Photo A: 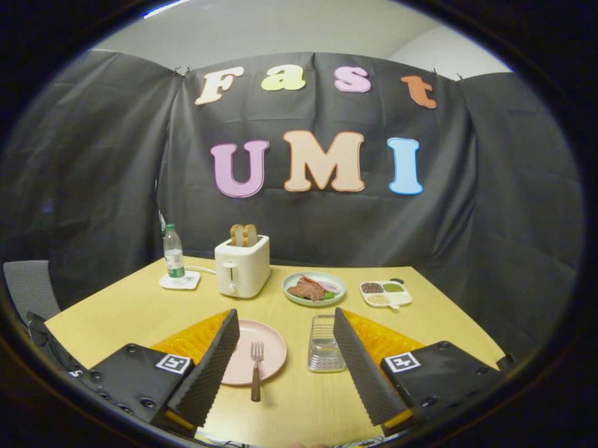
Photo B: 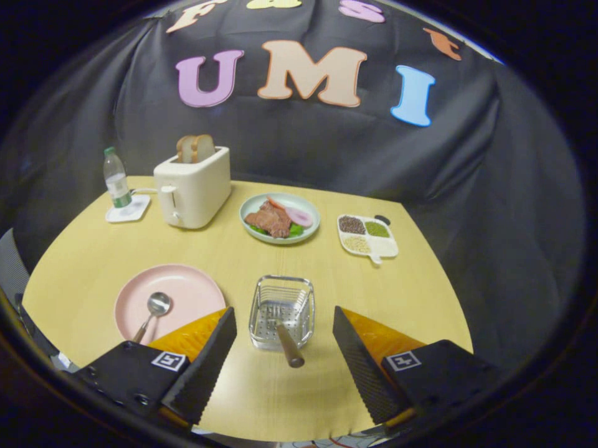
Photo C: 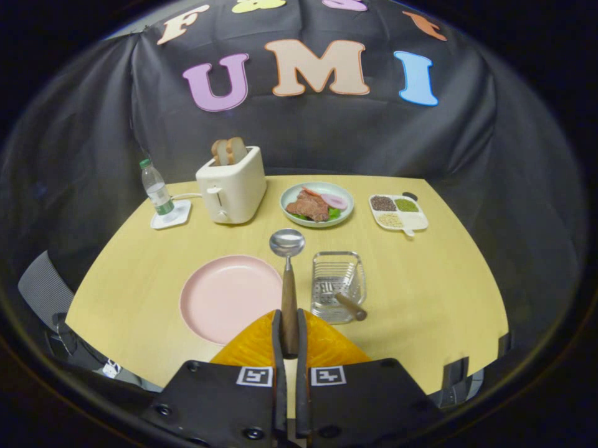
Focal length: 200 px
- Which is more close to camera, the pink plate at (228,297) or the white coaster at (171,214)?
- the pink plate
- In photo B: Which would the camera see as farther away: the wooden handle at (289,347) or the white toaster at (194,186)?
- the white toaster
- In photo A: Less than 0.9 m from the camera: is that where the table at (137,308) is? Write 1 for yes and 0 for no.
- 1
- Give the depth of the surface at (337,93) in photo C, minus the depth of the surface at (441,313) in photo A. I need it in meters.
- 0.144 m
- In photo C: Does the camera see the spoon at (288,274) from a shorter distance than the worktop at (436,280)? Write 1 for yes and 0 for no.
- 1
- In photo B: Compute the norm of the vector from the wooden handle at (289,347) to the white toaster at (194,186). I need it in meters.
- approx. 0.376 m
